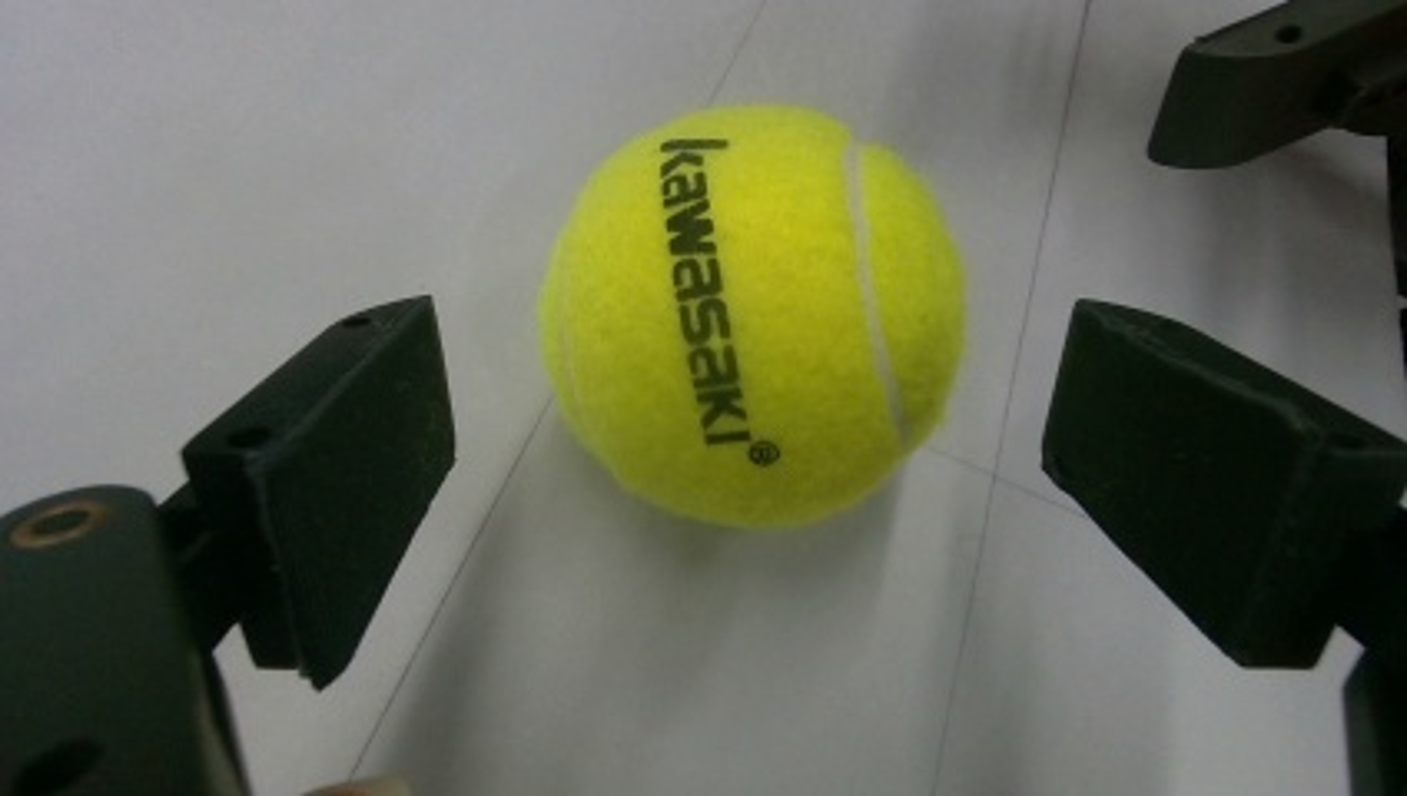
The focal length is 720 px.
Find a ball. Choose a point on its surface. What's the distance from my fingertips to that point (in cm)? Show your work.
Where the fingertips would meet: at (735, 366), depth ≈ 10.8 cm
Ball: at (754, 313), depth ≈ 8.7 cm
Forward = object depth - fingertip depth = 8.7 - 10.8 = -2.1 cm
Right of the fingertips ≈ 0.2 cm
Down from the fingertips ≈ -0.6 cm
Distance = sqrt(forward^2 + right^2 + down^2) = sqrt((-2.1)^2 + 0.2^2 + (-0.6)^2) = 2.2 cm
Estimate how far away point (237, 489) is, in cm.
6.5
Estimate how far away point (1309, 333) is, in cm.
19.8
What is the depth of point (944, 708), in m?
0.133
